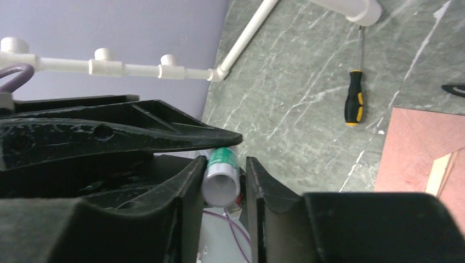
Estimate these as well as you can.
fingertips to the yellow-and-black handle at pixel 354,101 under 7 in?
no
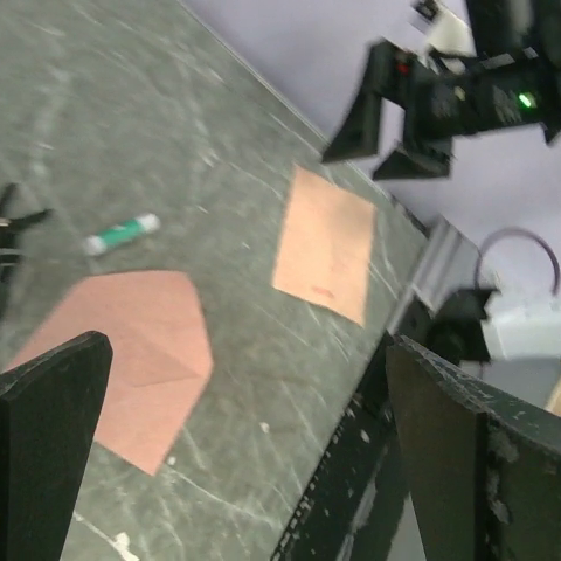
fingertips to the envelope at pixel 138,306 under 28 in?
yes
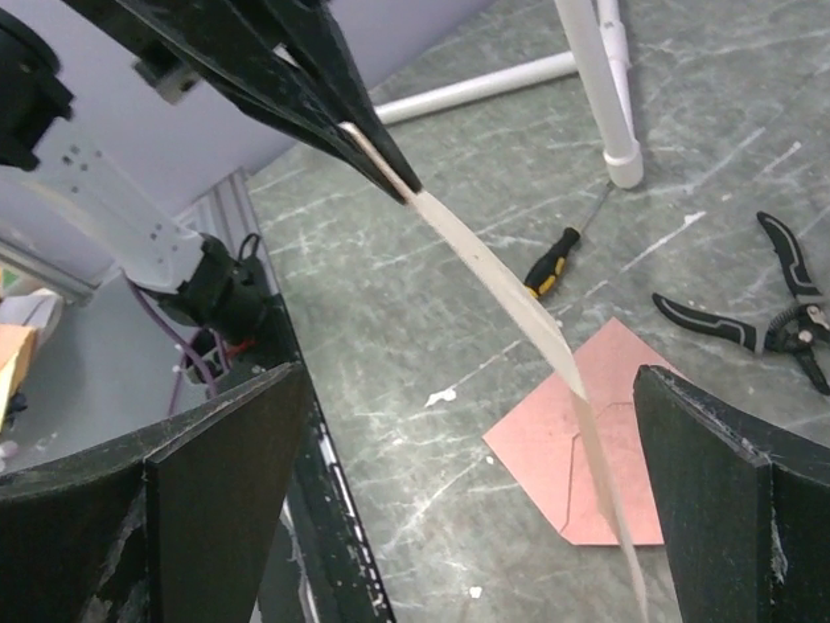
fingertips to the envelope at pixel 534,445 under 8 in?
no
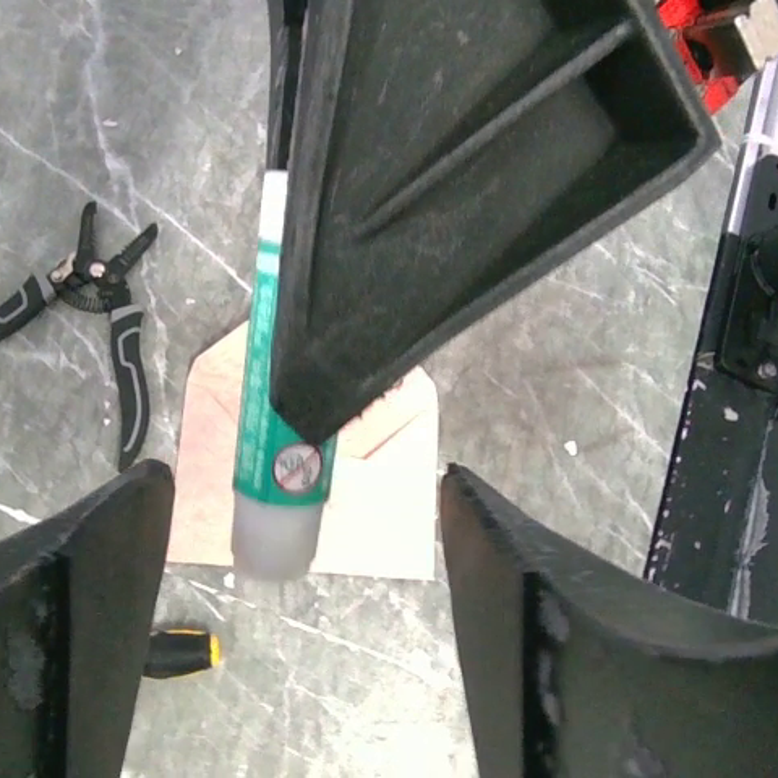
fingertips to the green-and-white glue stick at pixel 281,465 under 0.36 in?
no
